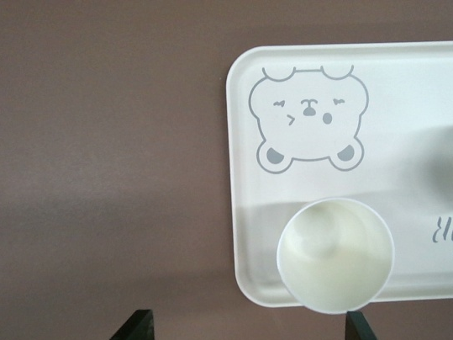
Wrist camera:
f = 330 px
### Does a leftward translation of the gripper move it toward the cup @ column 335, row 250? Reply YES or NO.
NO

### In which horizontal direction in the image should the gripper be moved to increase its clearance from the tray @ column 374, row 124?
Left

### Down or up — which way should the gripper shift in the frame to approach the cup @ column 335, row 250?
Up

